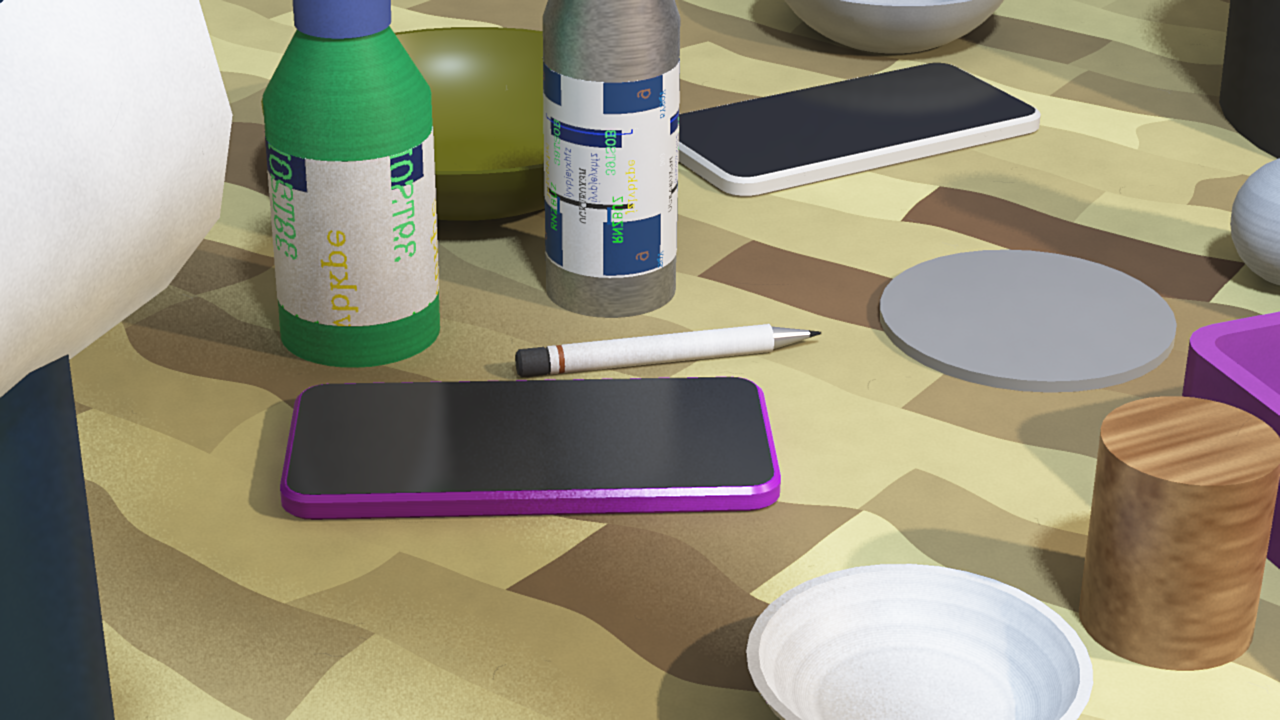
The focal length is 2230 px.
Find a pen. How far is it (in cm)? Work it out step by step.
Location: (655, 349)
Opposite edges: (515, 363), (821, 333)
Apparent size = sqrt((821 - 515)^2 + (363 - 333)^2) = 307 px
True size: about 10.2 cm
Distance = focal length * true size / apparent size = 2230 * 10.2 / 307 = 74.1 cm
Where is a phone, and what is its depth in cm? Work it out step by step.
Location: (529, 448)
Opposite edges: (286, 452), (773, 443)
Apparent size = sqrt((773 - 286)^2 + (452 - 443)^2) = 487 px
True size: about 14.3 cm
Distance = focal length * true size / apparent size = 2230 * 14.3 / 487 = 65.5 cm
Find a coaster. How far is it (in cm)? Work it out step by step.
Location: (1027, 320)
Opposite edges: (880, 307), (1174, 334)
Apparent size = sqrt((1174 - 880)^2 + (334 - 307)^2) = 295 px
True size: about 9.6 cm
Distance = focal length * true size / apparent size = 2230 * 9.6 / 295 = 72.6 cm
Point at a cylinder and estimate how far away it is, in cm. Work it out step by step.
Location: (1179, 532)
Opposite edges: (1164, 669), (1196, 398)
Apparent size = sqrt((1196 - 1164)^2 + (669 - 398)^2) = 273 px
True size: about 7.1 cm
Distance = focal length * true size / apparent size = 2230 * 7.1 / 273 = 58.0 cm
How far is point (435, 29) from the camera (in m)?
0.893
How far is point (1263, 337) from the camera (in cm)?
65.1
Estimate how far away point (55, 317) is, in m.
0.345
